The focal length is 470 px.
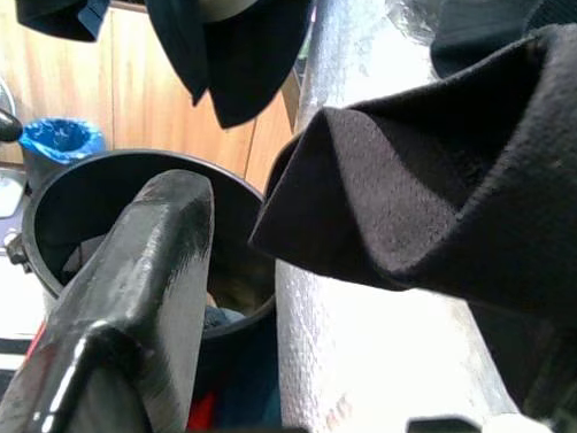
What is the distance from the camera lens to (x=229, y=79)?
16.03 inches

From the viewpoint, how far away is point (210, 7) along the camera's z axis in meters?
0.373

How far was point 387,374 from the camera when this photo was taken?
0.651ft

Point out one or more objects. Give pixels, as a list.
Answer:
- black garment [483, 183]

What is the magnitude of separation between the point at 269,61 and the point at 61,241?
0.972 feet

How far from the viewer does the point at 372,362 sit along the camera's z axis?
209 millimetres

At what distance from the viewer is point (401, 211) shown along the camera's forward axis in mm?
68

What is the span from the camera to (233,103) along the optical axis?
0.419m

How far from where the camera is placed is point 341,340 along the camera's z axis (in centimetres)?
23.7

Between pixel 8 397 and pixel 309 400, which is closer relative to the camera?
pixel 8 397

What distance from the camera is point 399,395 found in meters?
0.189

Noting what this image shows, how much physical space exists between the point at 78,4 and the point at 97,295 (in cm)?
59.4

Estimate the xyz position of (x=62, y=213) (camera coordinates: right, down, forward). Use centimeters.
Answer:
(-24.5, -0.4, 50.8)

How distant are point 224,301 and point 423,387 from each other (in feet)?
1.669

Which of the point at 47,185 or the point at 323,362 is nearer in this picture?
the point at 323,362

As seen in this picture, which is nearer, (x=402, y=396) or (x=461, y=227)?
(x=461, y=227)

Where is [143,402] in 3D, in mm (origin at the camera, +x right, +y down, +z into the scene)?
(-20, 25, 64)

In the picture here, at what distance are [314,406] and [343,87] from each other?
186mm
